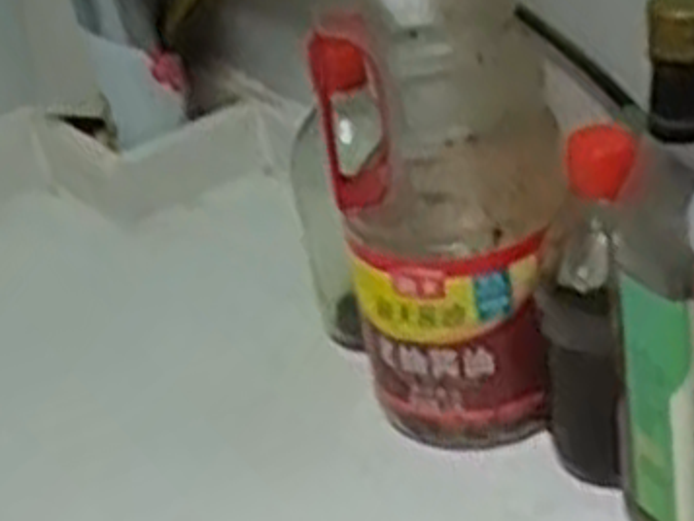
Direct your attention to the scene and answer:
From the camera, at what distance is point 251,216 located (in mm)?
1199

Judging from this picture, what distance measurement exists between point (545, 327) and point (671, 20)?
19.0cm

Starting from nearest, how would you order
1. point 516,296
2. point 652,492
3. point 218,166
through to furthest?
point 652,492
point 516,296
point 218,166

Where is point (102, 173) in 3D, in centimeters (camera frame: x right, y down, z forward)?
(-16.5, -5.8, 104.8)

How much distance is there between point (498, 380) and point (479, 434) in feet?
0.112

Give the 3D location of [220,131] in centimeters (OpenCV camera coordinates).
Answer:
(-9.5, -9.7, 116.3)

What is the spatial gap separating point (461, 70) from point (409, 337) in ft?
0.444

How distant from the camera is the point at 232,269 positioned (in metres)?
1.199

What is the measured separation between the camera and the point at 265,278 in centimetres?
122.7

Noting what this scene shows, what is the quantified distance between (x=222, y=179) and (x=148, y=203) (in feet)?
0.289

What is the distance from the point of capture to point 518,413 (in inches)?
29.85

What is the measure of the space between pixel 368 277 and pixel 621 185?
0.488 feet

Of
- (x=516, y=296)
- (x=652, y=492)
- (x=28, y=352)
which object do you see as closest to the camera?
(x=652, y=492)

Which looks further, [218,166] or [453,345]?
[218,166]

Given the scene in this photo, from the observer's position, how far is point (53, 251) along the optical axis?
40.87 inches

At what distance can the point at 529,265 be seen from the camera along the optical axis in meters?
0.715

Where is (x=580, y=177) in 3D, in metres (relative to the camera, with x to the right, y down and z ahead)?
(0.104, -0.037, 0.664)

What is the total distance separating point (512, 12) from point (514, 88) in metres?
0.035

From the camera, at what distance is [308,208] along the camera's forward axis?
849mm

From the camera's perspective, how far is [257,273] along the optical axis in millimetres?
1220

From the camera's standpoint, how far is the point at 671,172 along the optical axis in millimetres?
629

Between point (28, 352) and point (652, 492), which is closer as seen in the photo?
point (652, 492)

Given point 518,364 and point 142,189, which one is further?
point 142,189
